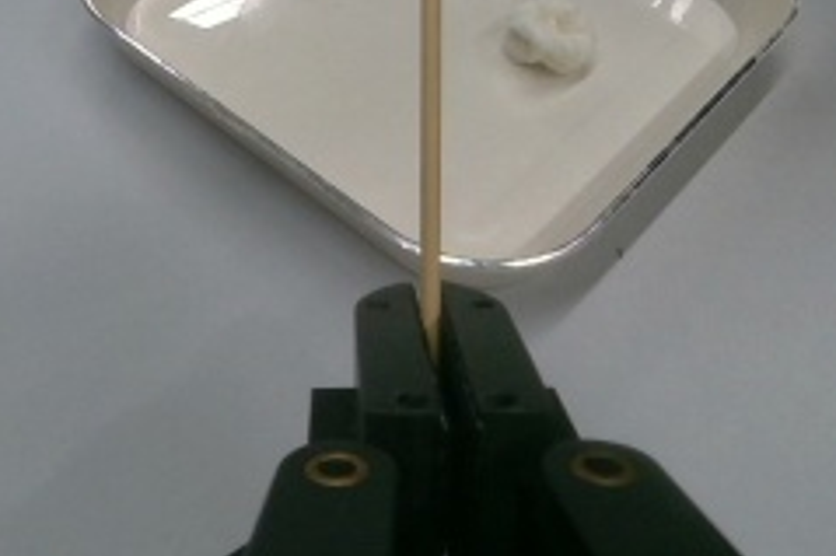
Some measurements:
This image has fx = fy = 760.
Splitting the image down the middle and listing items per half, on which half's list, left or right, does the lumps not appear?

Left.

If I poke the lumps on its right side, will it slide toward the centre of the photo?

Yes.

